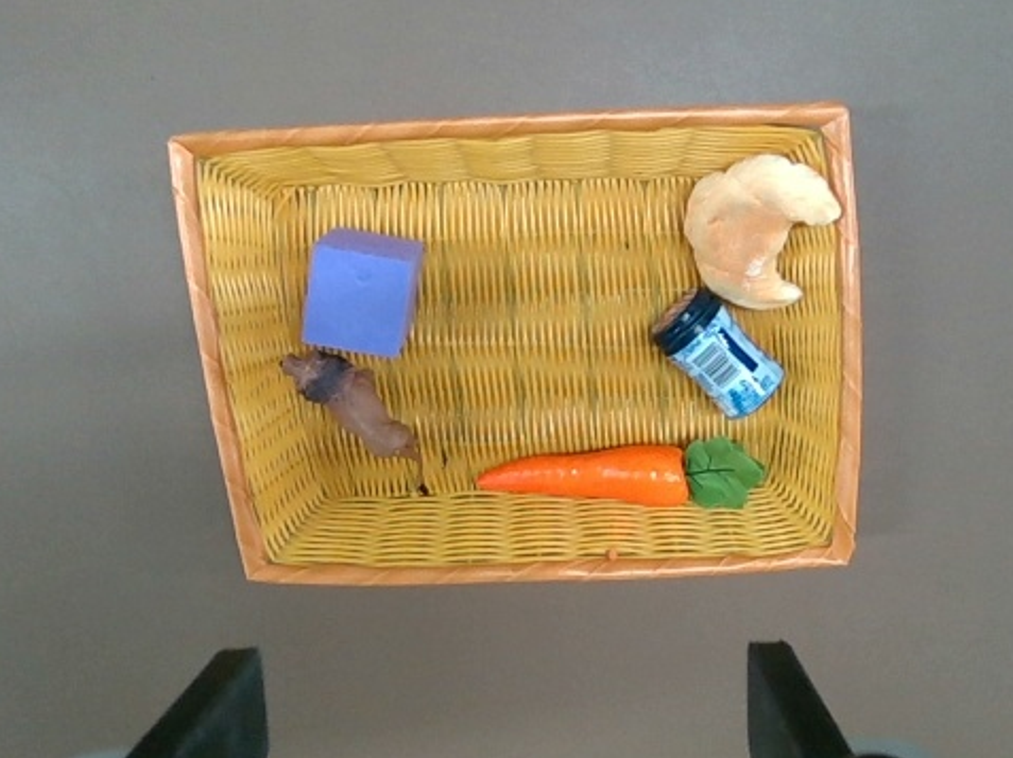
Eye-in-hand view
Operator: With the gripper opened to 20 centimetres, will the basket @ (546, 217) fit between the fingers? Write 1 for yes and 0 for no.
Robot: 0
